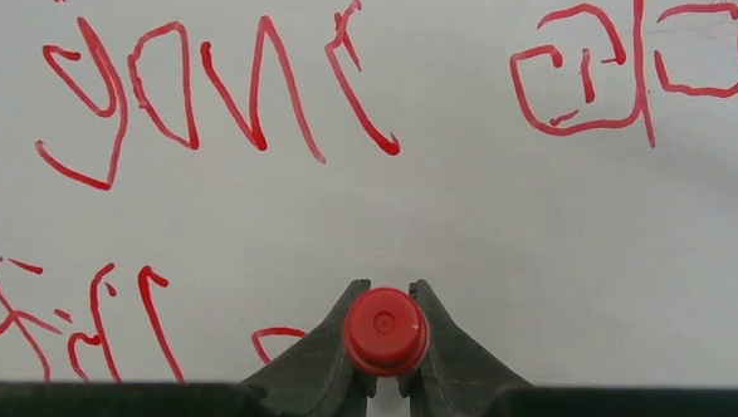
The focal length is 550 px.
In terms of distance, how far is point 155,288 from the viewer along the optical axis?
0.181 metres

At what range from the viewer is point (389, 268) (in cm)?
16.9

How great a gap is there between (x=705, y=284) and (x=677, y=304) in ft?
0.034

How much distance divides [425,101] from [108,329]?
13.2 centimetres

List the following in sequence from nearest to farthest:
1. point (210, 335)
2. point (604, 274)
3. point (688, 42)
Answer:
point (688, 42)
point (604, 274)
point (210, 335)

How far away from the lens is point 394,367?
0.313 feet

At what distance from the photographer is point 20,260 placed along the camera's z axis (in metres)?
0.183

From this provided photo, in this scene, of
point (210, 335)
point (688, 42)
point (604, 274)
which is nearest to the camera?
point (688, 42)

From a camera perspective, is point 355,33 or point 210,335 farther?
point 210,335

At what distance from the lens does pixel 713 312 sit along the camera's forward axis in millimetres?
162

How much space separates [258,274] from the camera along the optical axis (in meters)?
0.175

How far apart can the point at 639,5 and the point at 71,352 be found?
0.690ft

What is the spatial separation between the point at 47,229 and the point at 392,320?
0.132m

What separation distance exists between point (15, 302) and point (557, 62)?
0.190m

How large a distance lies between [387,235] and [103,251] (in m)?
0.092

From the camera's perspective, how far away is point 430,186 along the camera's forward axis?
0.159m

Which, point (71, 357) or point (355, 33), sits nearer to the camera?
point (355, 33)

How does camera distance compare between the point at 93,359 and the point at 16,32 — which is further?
the point at 93,359

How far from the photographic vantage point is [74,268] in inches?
7.16

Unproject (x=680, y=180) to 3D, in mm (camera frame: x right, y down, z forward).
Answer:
(89, -8, 151)

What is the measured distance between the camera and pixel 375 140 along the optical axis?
0.156 m

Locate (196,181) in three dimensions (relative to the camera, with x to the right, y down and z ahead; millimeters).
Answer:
(-51, -8, 167)

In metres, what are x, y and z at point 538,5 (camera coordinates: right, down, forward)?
(0.044, -0.052, 0.139)
